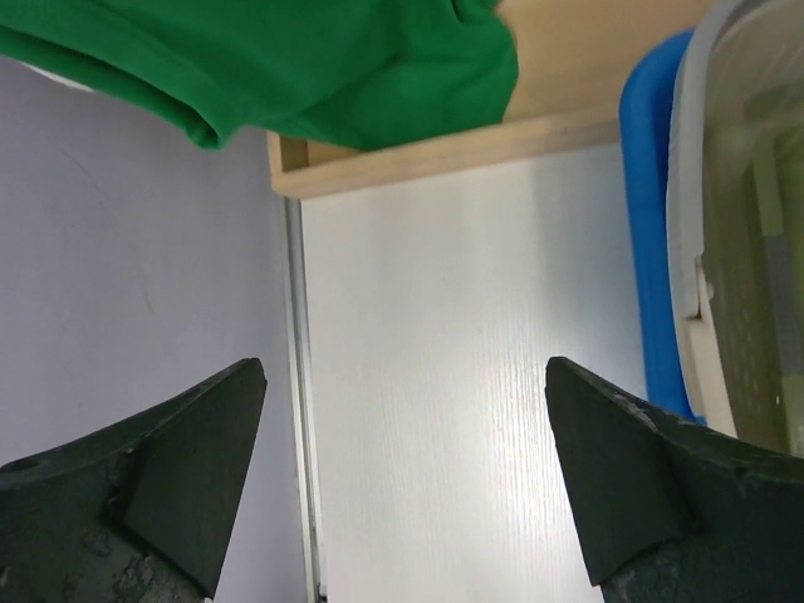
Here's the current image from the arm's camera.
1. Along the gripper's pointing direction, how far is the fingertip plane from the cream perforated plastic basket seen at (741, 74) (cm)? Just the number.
16.5
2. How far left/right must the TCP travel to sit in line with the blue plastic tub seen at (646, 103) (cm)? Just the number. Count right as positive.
14.3
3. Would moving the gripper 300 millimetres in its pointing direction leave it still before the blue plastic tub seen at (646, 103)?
no
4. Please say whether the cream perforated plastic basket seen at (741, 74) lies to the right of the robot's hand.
yes
